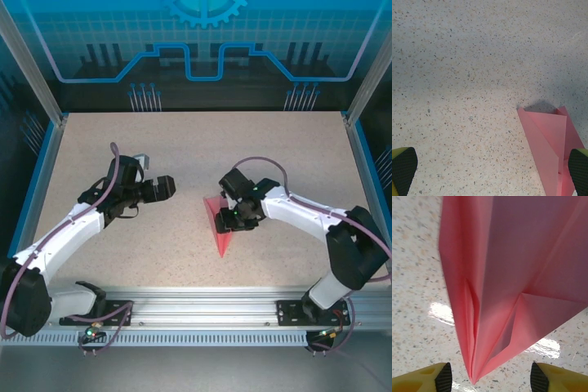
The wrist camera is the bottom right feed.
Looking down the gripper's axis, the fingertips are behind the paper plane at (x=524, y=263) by 2.2 inches.
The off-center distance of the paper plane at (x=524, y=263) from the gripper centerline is 0.9 inches to the right.
